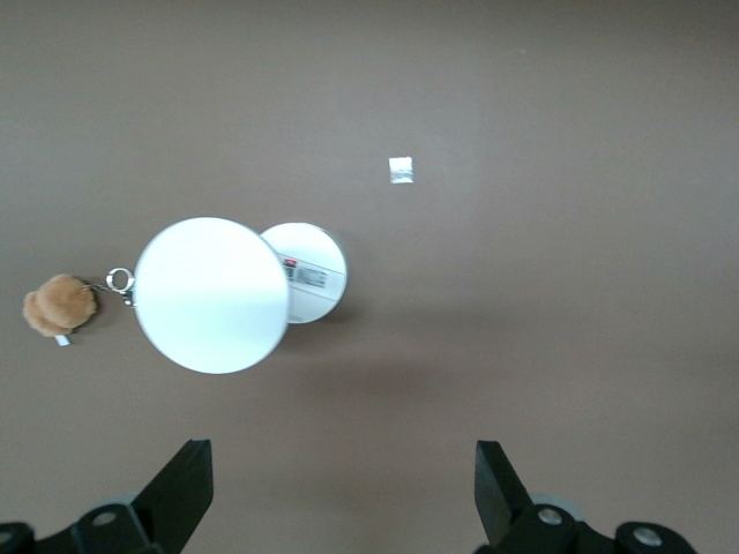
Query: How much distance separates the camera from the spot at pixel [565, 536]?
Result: 97 millimetres
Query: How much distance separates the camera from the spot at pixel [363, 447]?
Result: 574 millimetres
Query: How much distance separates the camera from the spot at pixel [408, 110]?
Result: 518 millimetres
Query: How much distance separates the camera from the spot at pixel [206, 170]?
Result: 530 millimetres
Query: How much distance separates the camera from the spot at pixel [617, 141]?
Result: 519 millimetres
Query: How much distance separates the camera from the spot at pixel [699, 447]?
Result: 567 millimetres
